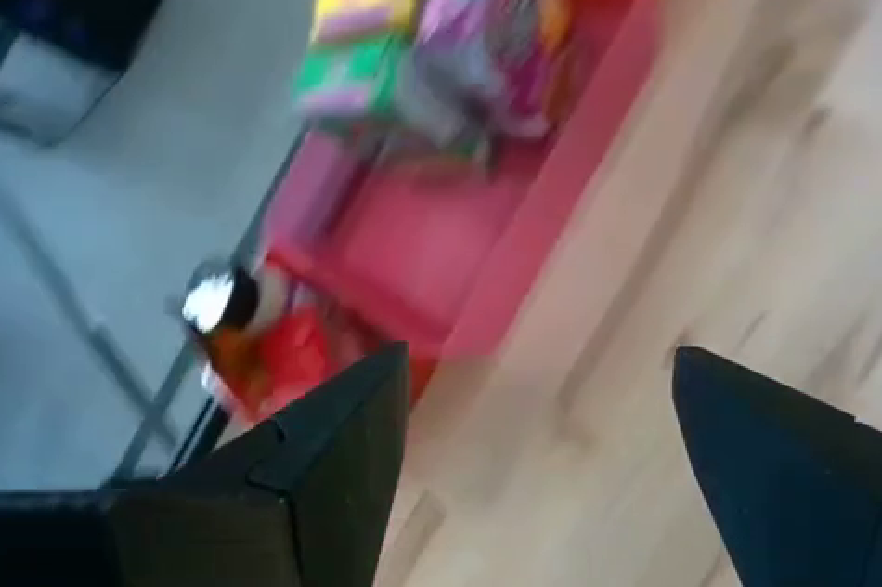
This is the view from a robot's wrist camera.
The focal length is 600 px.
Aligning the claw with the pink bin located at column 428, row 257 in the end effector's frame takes 5 cm left and 9 cm down.
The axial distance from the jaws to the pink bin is 31 cm.
